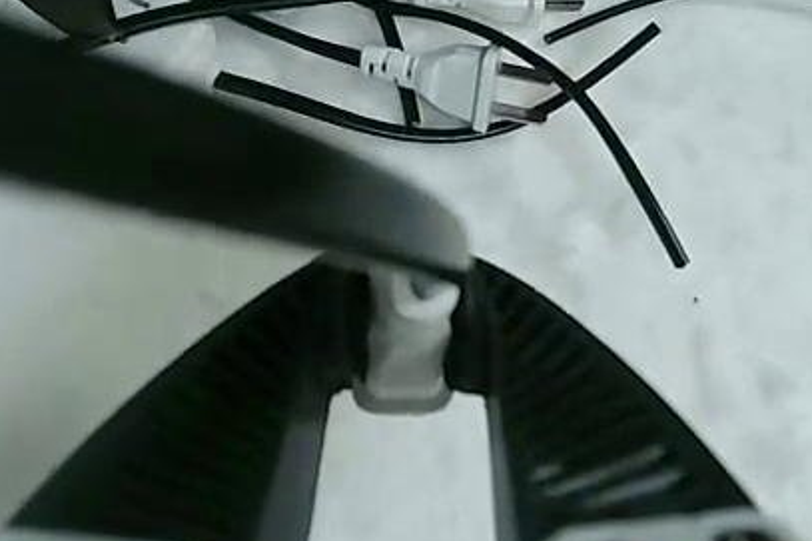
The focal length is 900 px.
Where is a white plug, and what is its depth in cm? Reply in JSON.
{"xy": [404, 344], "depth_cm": 11.9}
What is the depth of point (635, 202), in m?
0.25
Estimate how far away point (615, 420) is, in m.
0.10
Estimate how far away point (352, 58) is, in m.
0.26
